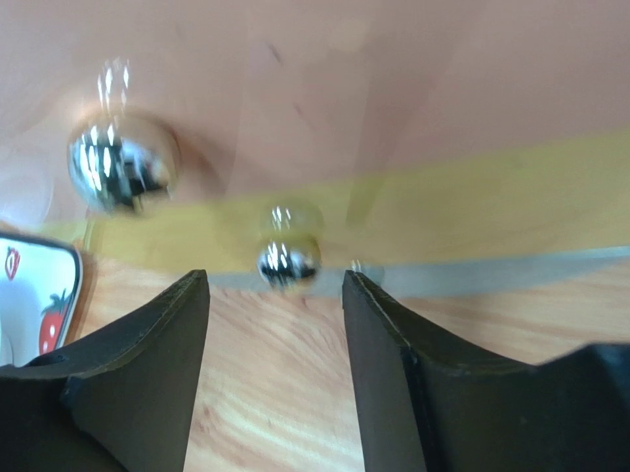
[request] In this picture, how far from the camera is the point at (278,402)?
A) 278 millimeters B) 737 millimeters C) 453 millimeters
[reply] A
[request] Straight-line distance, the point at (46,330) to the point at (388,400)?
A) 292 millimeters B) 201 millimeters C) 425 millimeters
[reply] C
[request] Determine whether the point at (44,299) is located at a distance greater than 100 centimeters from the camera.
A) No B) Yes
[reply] A
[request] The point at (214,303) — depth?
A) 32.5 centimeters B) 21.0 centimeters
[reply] A
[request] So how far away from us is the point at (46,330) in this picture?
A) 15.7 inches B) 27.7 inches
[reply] A
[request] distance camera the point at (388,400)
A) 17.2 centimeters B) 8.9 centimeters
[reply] B
